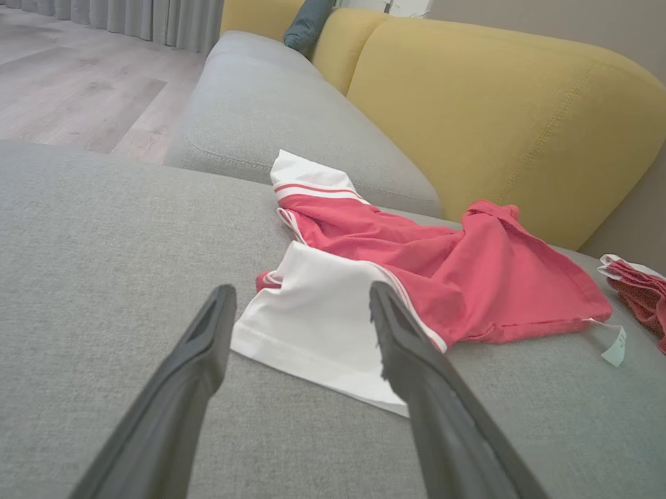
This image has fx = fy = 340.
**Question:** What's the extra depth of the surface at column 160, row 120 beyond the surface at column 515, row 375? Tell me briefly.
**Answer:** 1.227 m more distance.

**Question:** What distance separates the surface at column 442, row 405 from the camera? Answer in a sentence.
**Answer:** I'd say 0.066 m.

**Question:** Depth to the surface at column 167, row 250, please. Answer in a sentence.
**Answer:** The depth is 0.253 m.

